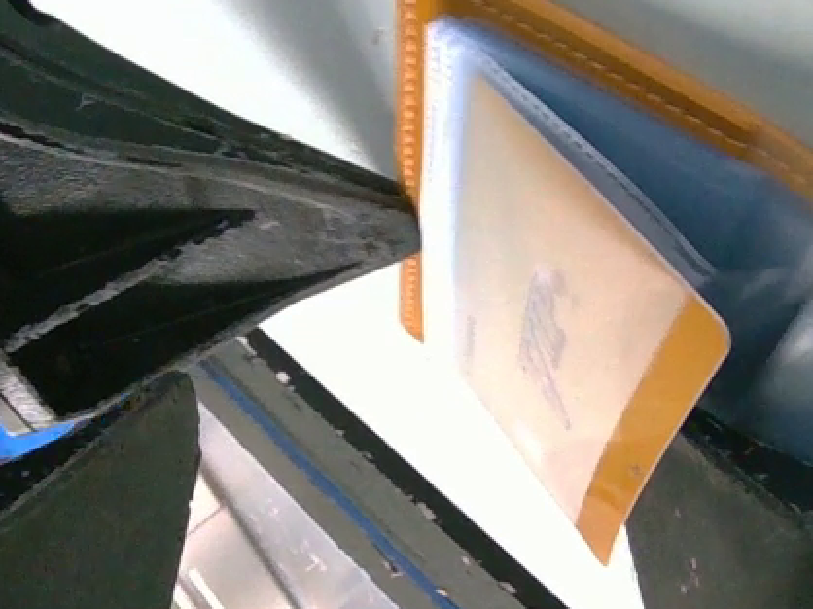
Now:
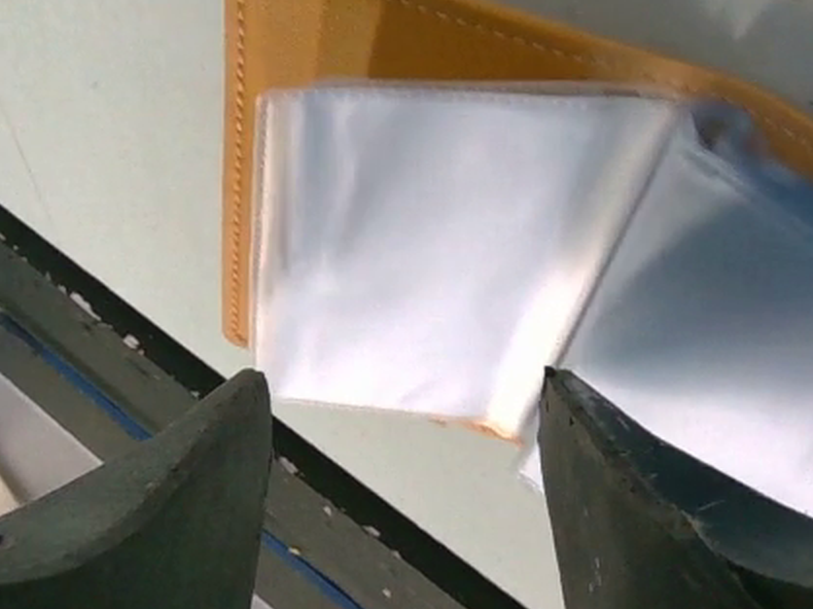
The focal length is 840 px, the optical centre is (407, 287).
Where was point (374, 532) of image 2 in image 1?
[510, 588]
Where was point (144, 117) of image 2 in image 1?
hidden
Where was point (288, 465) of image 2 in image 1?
[427, 513]
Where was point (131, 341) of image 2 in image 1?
[283, 377]
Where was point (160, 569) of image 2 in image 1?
on the gripper
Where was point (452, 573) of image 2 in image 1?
out of view
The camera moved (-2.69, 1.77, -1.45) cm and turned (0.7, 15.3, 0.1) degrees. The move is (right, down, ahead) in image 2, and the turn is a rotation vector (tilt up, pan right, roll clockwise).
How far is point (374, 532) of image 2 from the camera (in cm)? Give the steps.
Same point in image 1: (510, 588)
Lens distortion: small
With the camera's turn undone = (510, 588) rotated by (-0.7, -15.3, -0.1) degrees = (285, 601)
Shift in x = 285 - 374 = -89 px
Pixels from centre = 285 - 407 = -122 px
Depth = (focal length × move right - pixels from centre × move ahead) / shift = (840 × (-2.69) - (-122) × (-1.45)) / (-89) = (-2259.6 - 176.9) / (-89) = -2436.5 / (-89) = 27.4 cm
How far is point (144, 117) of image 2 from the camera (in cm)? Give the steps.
Same point in image 1: hidden, so can't triangulate
Depth by eye ≈ 22.2 cm
